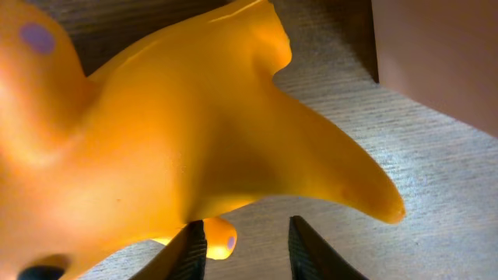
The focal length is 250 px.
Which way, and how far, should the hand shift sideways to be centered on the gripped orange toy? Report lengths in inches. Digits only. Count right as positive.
-1.3
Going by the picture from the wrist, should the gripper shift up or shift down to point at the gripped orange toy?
up
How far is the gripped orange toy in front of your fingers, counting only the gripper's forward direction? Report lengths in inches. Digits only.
0.3
